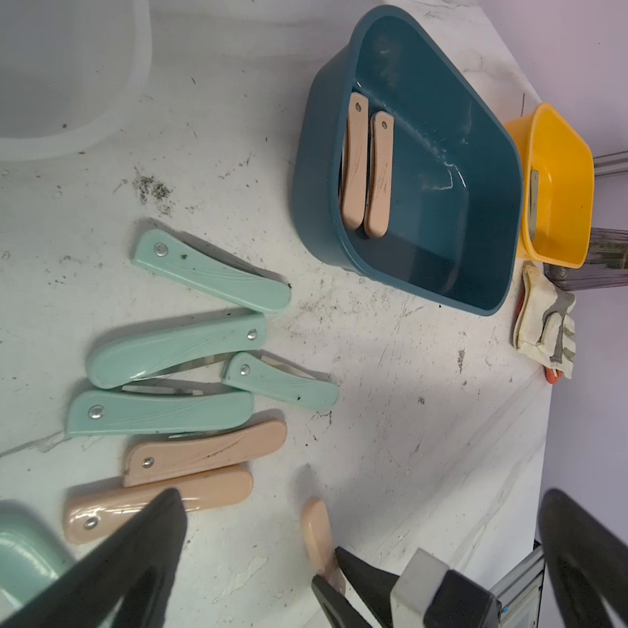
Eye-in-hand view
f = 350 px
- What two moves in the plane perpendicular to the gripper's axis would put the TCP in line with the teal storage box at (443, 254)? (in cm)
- Move the gripper 8.3 cm to the right and 3.4 cm down.
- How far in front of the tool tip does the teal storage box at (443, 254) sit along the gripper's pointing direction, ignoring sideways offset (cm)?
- 30.5 cm along the approach axis.
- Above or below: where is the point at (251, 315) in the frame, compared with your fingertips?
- In the frame, the point at (251, 315) is above the fingertips.
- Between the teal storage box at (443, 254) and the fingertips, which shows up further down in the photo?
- In the photo, the fingertips appear further down.
